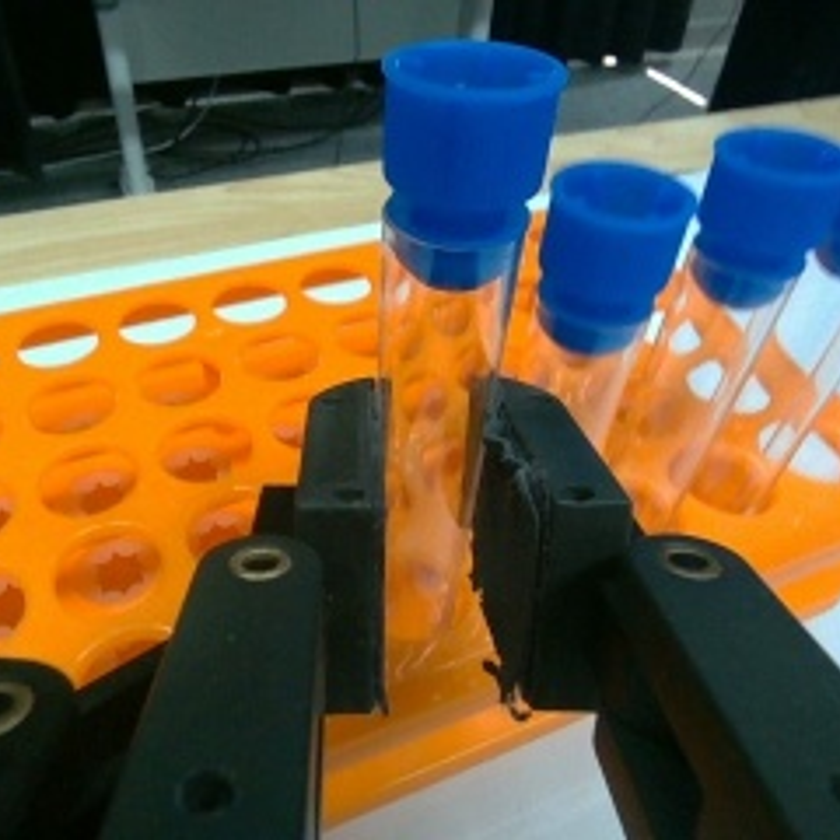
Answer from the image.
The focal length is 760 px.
> Does a 0.028 m opening suffice to grasp the blue-capped test tube at (621, 208) across its width? (yes/no)
Yes
> The blue-capped test tube at (621, 208): how long? Answer in meters. No need to be exact.
0.03 m
> Find the depth of the blue-capped test tube at (621, 208). Answer in meters. No need to be exact.
0.09 m
